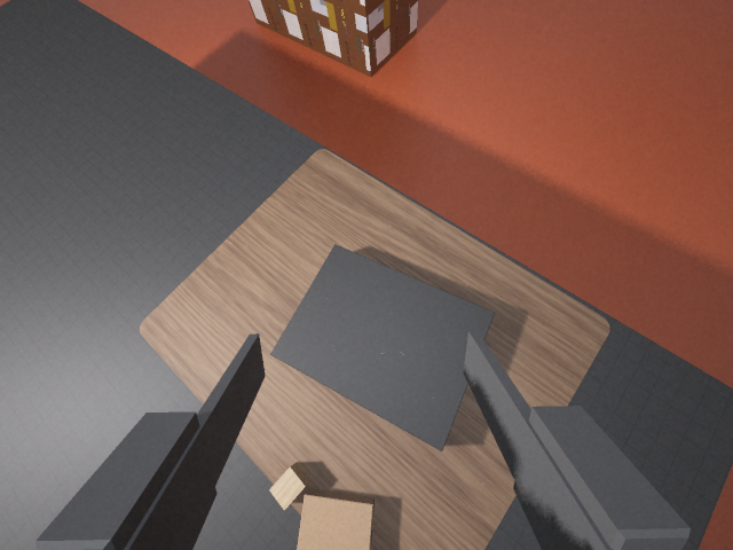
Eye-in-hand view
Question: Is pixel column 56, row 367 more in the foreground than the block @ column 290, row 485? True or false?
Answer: False.

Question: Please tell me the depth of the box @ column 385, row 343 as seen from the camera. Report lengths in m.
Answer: ~0.376 m.

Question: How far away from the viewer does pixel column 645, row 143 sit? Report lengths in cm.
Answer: ~121.7 cm.

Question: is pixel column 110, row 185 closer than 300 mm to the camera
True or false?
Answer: False.

